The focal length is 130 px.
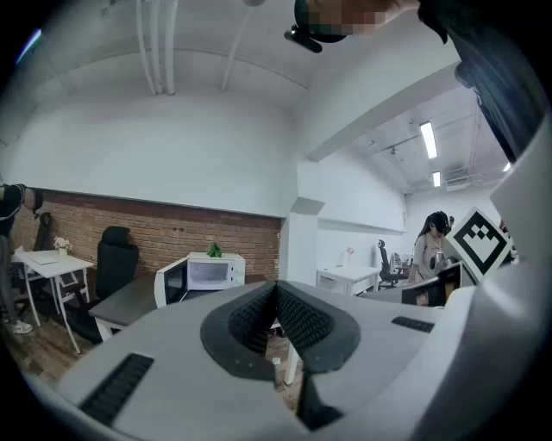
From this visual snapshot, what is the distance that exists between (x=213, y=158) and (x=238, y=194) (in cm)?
45.7

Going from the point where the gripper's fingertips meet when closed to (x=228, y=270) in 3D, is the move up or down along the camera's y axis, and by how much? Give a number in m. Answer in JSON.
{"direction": "down", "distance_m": 0.328}

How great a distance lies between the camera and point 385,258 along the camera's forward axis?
2182 millimetres

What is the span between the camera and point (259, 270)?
1386mm

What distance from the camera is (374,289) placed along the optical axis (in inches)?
59.91

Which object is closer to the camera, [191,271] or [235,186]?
[191,271]

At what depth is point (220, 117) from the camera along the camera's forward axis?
4.027ft

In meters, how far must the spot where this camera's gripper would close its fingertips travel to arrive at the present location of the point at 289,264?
1.314

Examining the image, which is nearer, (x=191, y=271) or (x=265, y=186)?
(x=191, y=271)

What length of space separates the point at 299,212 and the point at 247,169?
2.462 feet

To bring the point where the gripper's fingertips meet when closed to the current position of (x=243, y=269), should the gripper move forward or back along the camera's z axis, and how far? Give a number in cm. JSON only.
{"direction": "forward", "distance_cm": 81.1}

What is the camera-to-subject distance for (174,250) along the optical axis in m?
1.038

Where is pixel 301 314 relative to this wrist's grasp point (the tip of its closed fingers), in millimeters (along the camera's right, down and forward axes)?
(10, 10, -36)

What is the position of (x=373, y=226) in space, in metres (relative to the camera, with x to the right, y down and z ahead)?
(2.132, 0.150, 2.405)

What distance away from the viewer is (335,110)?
104.4 centimetres

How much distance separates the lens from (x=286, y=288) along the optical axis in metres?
0.094

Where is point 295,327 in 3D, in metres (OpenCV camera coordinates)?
(0.015, 0.077, 0.076)

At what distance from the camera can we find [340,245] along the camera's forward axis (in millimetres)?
2005

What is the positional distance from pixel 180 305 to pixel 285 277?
1409 millimetres

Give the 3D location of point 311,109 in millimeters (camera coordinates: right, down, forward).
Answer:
(482, -1434, 1368)

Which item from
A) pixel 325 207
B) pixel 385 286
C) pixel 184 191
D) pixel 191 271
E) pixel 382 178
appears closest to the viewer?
pixel 191 271

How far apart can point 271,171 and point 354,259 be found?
2160 mm

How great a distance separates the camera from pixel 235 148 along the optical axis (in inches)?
50.45

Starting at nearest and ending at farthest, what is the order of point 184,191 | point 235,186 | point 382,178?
point 184,191 → point 235,186 → point 382,178

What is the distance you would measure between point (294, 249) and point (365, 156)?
2.912 metres

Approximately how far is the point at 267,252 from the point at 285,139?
1490mm

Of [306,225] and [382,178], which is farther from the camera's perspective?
[382,178]
